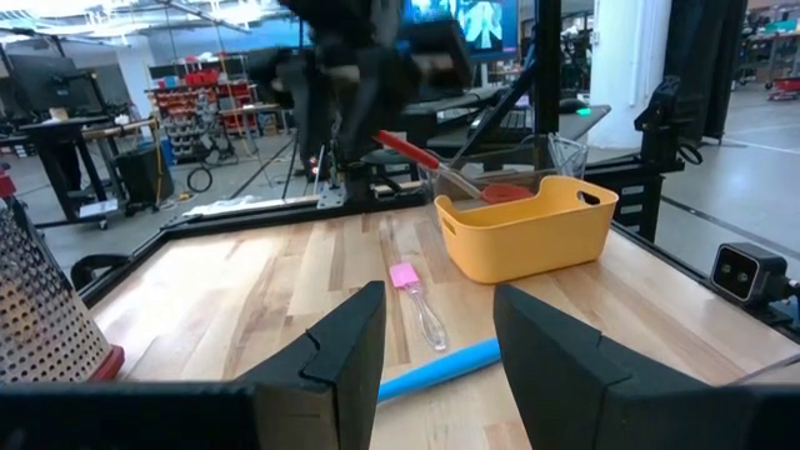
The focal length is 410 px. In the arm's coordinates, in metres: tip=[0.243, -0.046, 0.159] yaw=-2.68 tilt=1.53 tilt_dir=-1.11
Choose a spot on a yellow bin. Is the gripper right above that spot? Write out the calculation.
Yellow bin: pixel (515, 239)
Spot straight below the gripper: below the image
Error right in the image ≈ 0.103 m
Error up in the image ≈ 0.328 m
Image right, in the arm's axes = (cos(yaw), sin(yaw)) = (cos(-2.68), sin(-2.68)) = (-0.895, -0.445)
Image up, in the arm's axes = (-sin(yaw), cos(yaw)) = (0.445, -0.895)
Move = error right × image right + error up × image up = 0.103 × (-0.895, -0.445) + 0.328 × (0.445, -0.895) = (0.054, -0.339) m
Goal = tip + move = (0.243, -0.046) + (0.054, -0.339) = (0.297, -0.385) m
Distance to move = √(0.054² + (-0.339)²) = 0.343 m
Lined up (within 0.02 m)? 0.343 ≥ 0.02, so no
